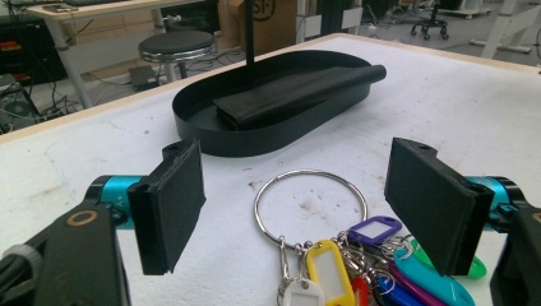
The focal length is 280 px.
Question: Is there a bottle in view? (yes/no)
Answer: no

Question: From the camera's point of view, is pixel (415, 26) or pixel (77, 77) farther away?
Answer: pixel (415, 26)

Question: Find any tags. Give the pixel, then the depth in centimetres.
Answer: (328, 273), 16 cm

